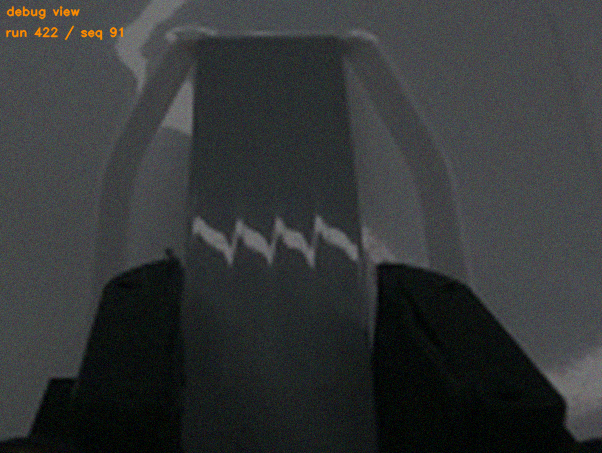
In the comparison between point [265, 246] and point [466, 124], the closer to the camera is point [265, 246].
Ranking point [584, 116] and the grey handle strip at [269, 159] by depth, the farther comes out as point [584, 116].
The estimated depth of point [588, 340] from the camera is 16 centimetres.
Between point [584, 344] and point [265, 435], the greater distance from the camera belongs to point [584, 344].
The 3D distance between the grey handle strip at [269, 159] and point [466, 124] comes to 5 centimetres.
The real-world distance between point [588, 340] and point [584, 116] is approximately 6 centimetres.
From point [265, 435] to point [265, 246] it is 4 centimetres.
